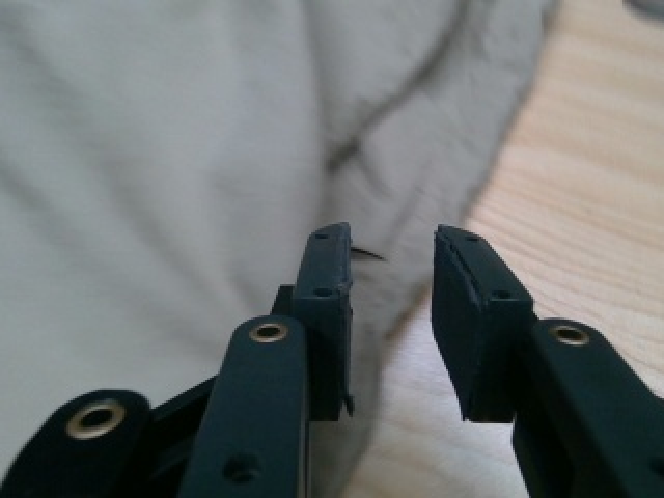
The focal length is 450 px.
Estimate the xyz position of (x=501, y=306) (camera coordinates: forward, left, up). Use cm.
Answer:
(6.9, -2.6, -0.9)

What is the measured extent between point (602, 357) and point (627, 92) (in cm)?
19.5

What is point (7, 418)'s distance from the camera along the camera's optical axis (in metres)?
0.12

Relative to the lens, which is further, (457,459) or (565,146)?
(565,146)

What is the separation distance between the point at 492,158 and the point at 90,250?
0.16 metres

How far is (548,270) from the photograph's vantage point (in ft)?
0.50

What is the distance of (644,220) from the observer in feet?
0.53

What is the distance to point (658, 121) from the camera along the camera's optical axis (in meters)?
0.19

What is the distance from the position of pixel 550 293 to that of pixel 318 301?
0.11 m

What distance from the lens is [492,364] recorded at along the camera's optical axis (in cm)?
7.1

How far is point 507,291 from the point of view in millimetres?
72

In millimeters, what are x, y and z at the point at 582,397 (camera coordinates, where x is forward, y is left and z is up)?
(54, -31, -18)

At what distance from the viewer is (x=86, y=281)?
6.10 inches

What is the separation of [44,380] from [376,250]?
4.10 inches

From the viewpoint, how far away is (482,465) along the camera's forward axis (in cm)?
12.1

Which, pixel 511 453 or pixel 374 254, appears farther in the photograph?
pixel 374 254

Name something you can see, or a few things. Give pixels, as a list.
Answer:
- shorts (73, 208)

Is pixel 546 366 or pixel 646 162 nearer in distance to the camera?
pixel 546 366
